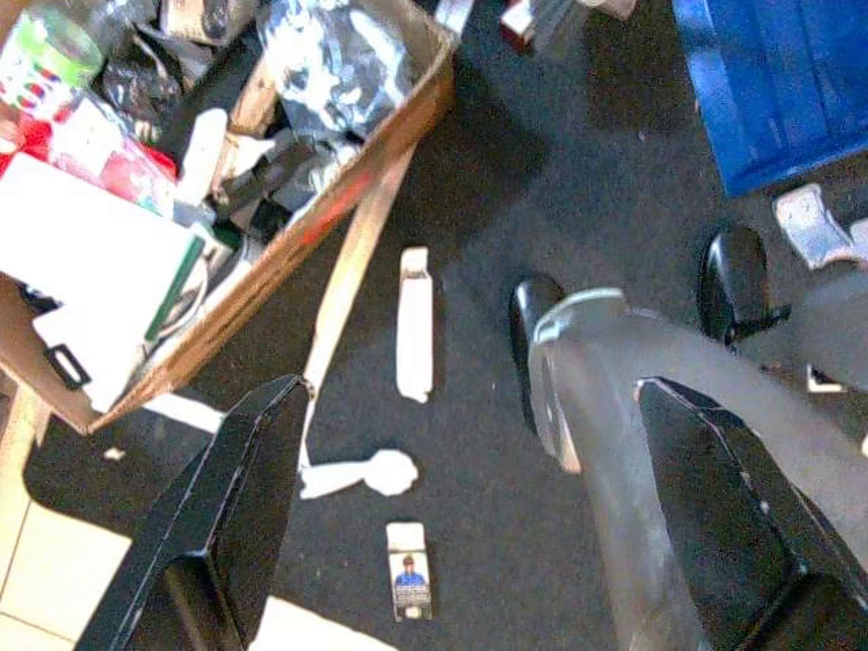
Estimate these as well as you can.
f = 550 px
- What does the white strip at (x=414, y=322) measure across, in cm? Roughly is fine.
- 4 cm wide.
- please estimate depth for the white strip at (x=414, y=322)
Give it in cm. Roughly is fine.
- Approximately 62 cm.
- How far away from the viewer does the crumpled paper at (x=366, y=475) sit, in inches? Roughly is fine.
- 26 in, roughly.
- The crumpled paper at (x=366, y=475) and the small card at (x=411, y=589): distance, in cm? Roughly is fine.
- roughly 16 cm
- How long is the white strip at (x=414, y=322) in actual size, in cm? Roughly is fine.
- My estimate is 18 cm.
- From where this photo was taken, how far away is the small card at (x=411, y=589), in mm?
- Somewhere near 675 mm.
